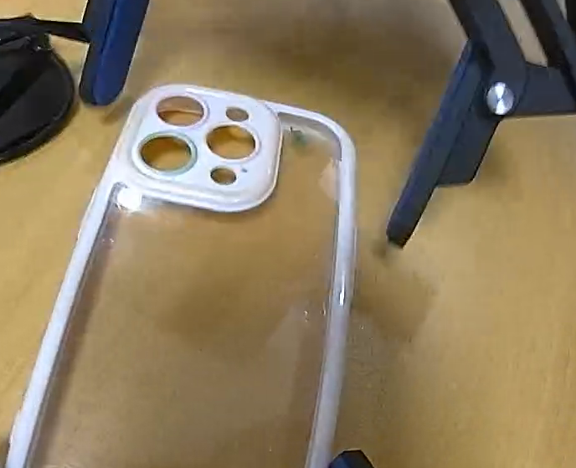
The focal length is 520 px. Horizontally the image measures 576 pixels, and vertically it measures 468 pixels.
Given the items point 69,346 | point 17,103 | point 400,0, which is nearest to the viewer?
point 69,346

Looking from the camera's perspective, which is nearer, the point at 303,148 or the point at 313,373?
the point at 313,373

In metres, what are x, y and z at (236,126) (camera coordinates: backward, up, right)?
(-0.162, 0.035, -0.016)

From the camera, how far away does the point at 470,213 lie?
0.17m

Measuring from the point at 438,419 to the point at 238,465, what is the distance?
58 millimetres

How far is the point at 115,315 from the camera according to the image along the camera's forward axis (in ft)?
0.41

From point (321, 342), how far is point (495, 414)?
0.06 metres

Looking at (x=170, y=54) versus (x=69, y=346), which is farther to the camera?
(x=170, y=54)

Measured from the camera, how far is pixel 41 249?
13.4 centimetres

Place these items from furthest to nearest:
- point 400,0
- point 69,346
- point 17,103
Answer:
point 400,0
point 17,103
point 69,346

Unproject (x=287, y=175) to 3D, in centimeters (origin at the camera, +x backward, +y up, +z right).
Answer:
(-16.4, 1.9, 0.0)

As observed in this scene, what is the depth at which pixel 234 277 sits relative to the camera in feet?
0.46

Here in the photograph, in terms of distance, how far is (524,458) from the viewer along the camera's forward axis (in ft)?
0.43

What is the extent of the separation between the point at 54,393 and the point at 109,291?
3.1 centimetres

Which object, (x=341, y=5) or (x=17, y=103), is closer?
(x=17, y=103)

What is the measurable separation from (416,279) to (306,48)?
0.359ft

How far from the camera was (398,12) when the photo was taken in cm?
24.2

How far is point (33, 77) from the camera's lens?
158 millimetres

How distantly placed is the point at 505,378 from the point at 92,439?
0.12 metres

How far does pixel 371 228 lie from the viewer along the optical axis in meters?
0.16

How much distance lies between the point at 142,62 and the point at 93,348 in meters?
0.12

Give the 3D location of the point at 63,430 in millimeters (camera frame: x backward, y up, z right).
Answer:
(-108, -47, -53)

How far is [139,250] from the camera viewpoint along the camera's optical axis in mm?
138
